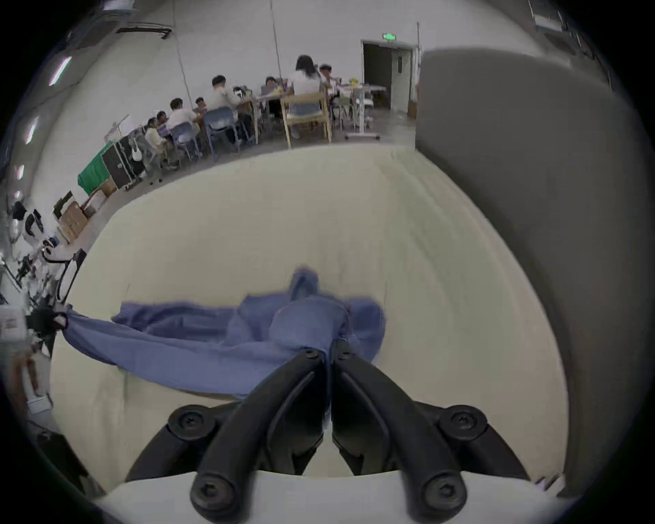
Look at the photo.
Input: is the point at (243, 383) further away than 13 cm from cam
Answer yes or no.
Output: Yes.
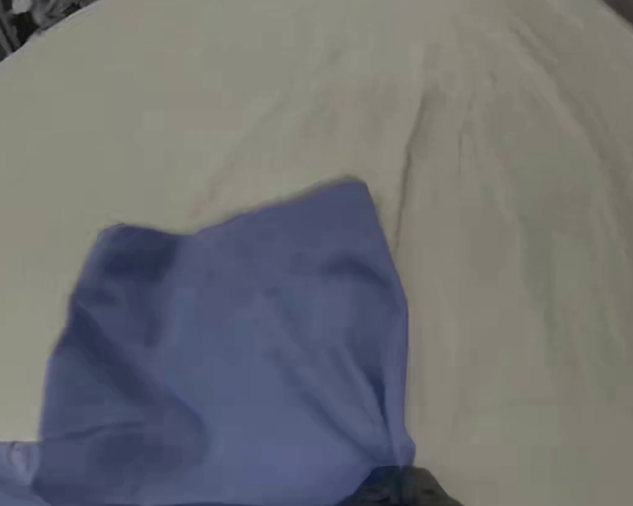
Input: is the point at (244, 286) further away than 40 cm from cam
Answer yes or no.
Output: No.
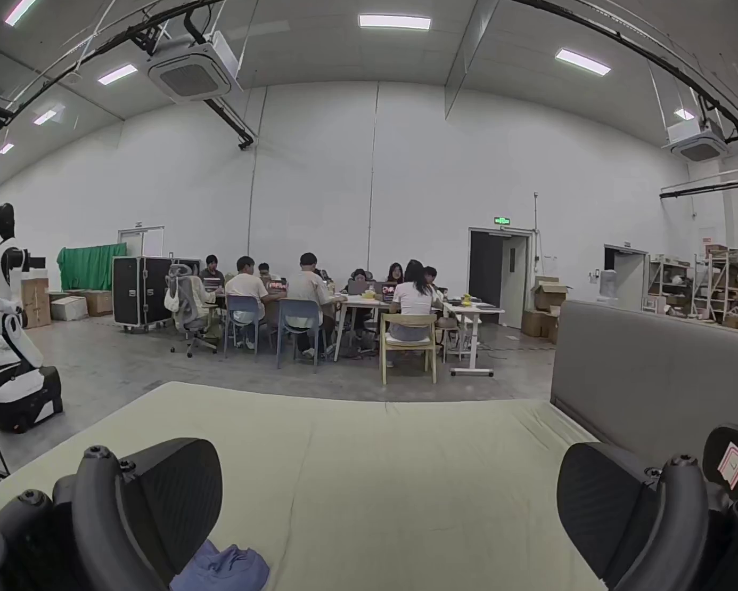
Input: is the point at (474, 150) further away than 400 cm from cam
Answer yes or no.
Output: Yes.
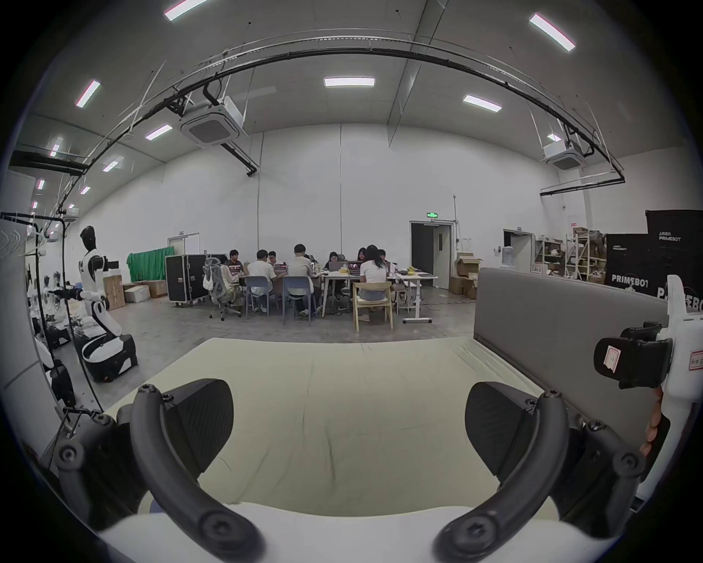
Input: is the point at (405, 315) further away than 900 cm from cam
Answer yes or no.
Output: No.
